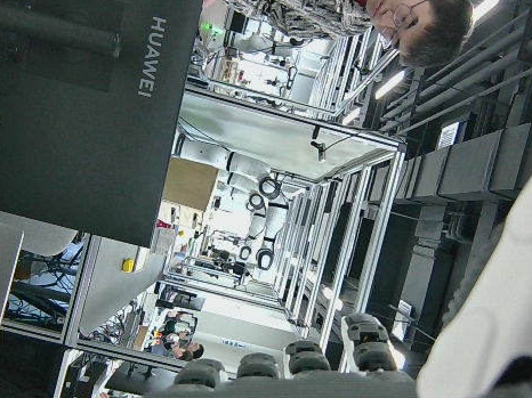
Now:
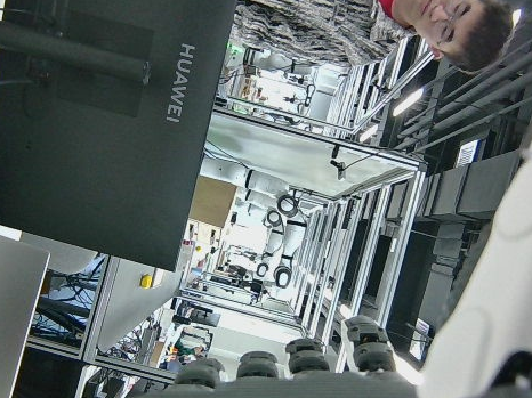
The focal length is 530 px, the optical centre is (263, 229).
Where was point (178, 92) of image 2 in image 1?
[150, 66]
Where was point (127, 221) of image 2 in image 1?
[101, 198]
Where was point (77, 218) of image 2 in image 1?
[50, 195]
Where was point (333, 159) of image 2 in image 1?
[314, 140]
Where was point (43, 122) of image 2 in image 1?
[13, 98]
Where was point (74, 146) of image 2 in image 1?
[46, 122]
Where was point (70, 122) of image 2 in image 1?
[40, 98]
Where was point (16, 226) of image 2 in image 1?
out of view
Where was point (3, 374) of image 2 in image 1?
out of view
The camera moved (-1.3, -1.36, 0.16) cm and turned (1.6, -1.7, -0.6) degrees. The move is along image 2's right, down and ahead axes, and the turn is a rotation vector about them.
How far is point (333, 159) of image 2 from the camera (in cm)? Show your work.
In image 1: (314, 140)
Lens distortion: small
With the camera's turn undone = (314, 140) rotated by (-1.6, 1.7, 0.6) degrees = (331, 156)
Shift in y = 156 − 159 = -3 px, too small to triangulate
Depth ≈ 229.9 cm
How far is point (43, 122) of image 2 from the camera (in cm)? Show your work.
In image 1: (13, 98)
Lens distortion: small
With the camera's turn undone = (13, 98) rotated by (-1.6, 1.7, 0.6) degrees = (35, 113)
Shift in y = 113 − 122 = -9 px, too small to triangulate
Depth ≈ 75.6 cm
